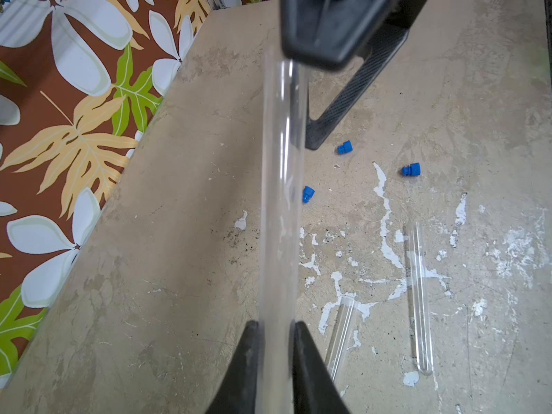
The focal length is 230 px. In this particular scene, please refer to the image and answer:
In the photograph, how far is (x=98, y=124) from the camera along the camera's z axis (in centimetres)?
48.2

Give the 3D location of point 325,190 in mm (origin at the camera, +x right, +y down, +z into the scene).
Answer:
(74, -23, 347)

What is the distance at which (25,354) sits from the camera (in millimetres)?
403

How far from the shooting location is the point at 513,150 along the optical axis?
11.47 inches

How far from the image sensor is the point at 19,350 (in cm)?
42.9

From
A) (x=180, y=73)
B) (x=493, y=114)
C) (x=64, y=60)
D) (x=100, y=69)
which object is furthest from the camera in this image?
(x=180, y=73)

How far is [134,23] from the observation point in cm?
51.0

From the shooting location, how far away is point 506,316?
0.780ft

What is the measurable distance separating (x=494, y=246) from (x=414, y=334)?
13.0cm

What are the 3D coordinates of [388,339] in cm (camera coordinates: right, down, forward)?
(12.5, 13.7, 26.0)

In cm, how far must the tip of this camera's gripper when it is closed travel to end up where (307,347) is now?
2.1

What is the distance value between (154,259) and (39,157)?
0.269 metres

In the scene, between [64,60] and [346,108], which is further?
[64,60]

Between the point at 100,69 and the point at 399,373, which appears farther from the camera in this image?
the point at 100,69

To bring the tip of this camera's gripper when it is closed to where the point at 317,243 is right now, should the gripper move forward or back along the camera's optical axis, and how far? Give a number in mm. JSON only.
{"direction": "forward", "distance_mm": 226}

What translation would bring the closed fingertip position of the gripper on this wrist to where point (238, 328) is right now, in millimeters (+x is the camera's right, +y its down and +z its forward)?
(-49, 103, 216)

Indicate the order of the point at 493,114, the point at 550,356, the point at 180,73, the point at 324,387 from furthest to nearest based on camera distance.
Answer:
the point at 180,73 → the point at 493,114 → the point at 550,356 → the point at 324,387

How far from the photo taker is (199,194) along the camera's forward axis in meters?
0.418

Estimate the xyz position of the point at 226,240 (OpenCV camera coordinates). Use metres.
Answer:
(-0.078, 0.049, 0.367)

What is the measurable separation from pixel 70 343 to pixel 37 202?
0.784 feet

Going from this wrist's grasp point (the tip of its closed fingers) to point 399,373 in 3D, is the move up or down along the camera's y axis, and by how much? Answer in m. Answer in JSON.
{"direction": "down", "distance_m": 0.115}

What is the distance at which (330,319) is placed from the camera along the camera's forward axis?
0.933ft

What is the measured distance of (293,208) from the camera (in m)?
0.081

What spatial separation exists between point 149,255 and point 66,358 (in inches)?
7.64

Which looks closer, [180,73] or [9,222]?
[9,222]

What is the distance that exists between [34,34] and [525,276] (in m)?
0.749

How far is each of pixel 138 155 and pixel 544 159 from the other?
2.199 feet
